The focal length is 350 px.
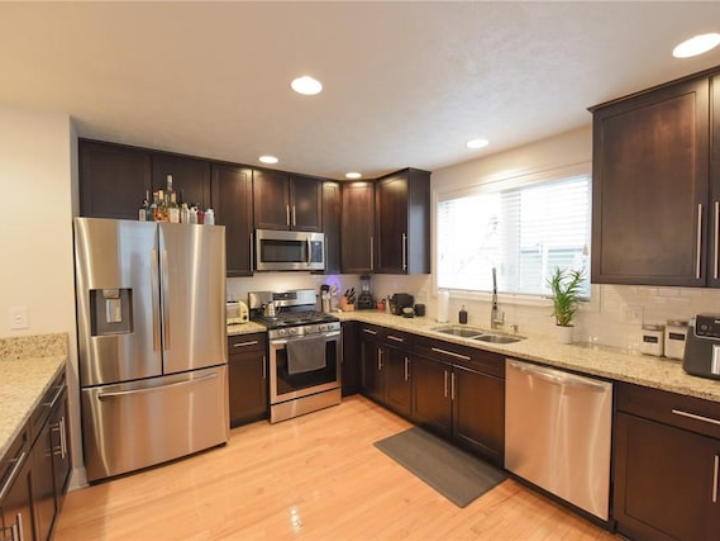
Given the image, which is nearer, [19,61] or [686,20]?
[686,20]

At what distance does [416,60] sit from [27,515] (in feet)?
8.44

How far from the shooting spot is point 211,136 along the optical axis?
8.89 ft

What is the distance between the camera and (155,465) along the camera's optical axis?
8.71ft

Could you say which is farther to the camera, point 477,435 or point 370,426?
point 370,426

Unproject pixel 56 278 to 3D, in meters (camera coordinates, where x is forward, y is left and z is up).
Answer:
(2.33, 1.94, -0.05)

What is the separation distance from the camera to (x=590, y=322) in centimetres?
244

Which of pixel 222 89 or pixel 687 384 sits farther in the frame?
pixel 222 89

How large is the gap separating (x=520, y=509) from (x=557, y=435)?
1.68ft

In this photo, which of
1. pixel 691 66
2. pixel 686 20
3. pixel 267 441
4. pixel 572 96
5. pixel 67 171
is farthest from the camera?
pixel 267 441

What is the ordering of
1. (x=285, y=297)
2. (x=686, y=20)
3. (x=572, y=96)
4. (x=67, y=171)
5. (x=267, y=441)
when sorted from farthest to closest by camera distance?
(x=285, y=297), (x=267, y=441), (x=67, y=171), (x=572, y=96), (x=686, y=20)

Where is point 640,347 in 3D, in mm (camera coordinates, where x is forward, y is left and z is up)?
(2118, -1798, -493)

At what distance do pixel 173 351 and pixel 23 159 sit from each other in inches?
59.9

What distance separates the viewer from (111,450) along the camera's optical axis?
8.14 feet

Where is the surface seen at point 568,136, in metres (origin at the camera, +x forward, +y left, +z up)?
(2.54, -1.59, 1.02)

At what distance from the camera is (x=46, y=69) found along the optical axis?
1800 millimetres

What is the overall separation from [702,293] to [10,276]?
13.7 feet

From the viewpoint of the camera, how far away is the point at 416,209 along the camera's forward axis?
146 inches

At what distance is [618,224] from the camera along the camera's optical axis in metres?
2.03

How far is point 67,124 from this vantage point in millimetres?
2321

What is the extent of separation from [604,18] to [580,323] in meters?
1.94

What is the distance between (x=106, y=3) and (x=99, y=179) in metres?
1.89

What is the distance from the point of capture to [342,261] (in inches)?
163
